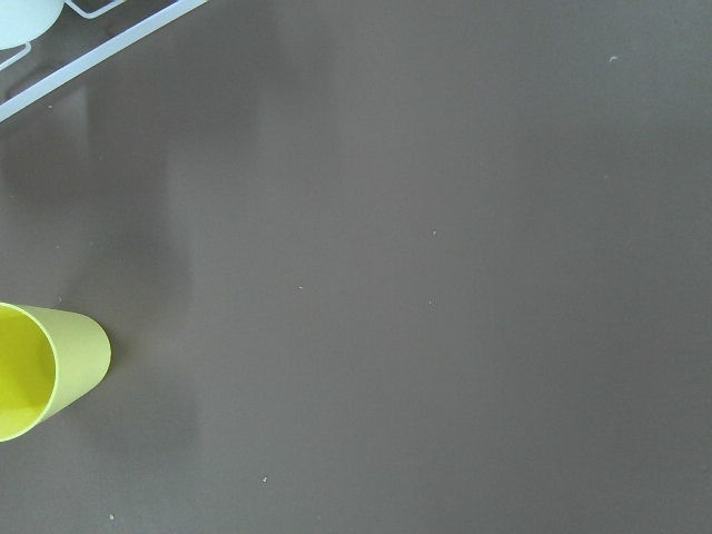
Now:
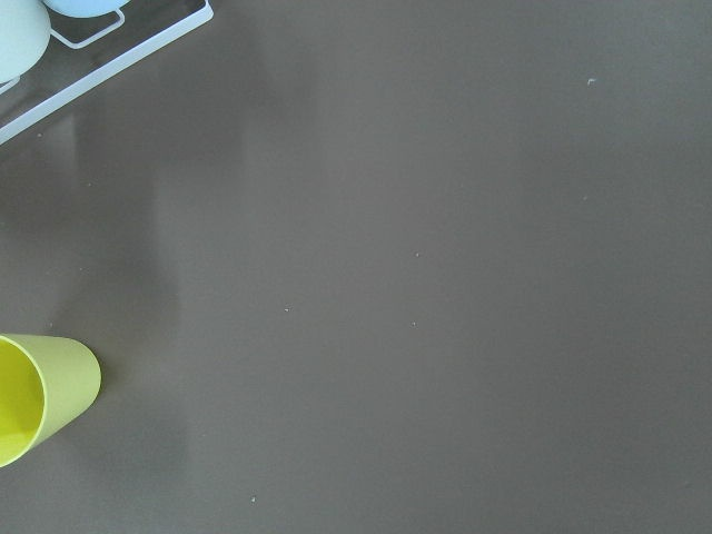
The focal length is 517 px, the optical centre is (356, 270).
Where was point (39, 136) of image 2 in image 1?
[49, 108]
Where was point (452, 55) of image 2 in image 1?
[471, 30]
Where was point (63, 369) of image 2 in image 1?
[74, 343]
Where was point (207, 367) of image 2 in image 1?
[218, 345]
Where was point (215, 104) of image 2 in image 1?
[229, 77]
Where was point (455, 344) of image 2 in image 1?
[470, 324]
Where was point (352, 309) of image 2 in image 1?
[366, 288]
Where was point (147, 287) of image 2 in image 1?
[158, 263]
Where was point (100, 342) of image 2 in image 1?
[110, 318]
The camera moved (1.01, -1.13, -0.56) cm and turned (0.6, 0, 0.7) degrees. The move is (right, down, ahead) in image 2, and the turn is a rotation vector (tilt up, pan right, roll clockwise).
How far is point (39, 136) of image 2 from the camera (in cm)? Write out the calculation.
Same point in image 1: (49, 108)
Lens distortion: small
With the camera's turn undone = (49, 108) rotated by (-0.6, 0, -0.7) degrees = (48, 118)
Parallax in y = 118 - 136 = -18 px
Pixels from centre = 118 - 270 = -152 px
Depth = (focal length × move down - pixels from centre × move ahead) / parallax = (517 × (-1.13) - (-152) × (-0.56)) / (-18) = (-584.21 - 85.12) / (-18) = -669.33 / (-18) = 37.2 cm
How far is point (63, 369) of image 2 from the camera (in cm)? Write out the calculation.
Same point in image 1: (74, 343)
Lens distortion: small
With the camera's turn undone = (74, 343) rotated by (-0.6, 0, -0.7) degrees = (75, 352)
Parallax in y = 352 - 369 = -17 px
Pixels from centre = 352 - 270 = 82 px
Depth = (focal length × move down - pixels from centre × move ahead) / parallax = (517 × (-1.13) - 82 × (-0.56)) / (-17) = (-584.21 - (-45.92)) / (-17) = -538.29 / (-17) = 31.7 cm
